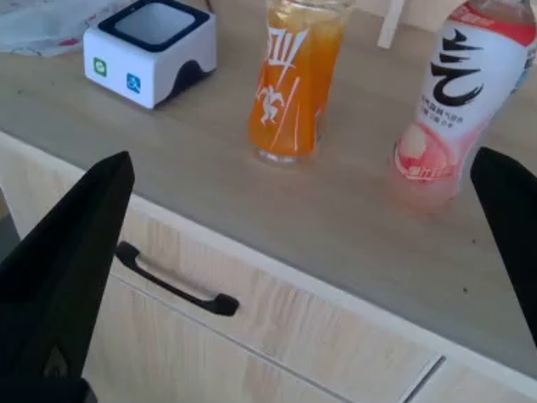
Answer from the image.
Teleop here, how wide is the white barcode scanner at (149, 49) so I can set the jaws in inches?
About 5.6 inches.
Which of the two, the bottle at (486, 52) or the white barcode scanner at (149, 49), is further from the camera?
My answer is the white barcode scanner.
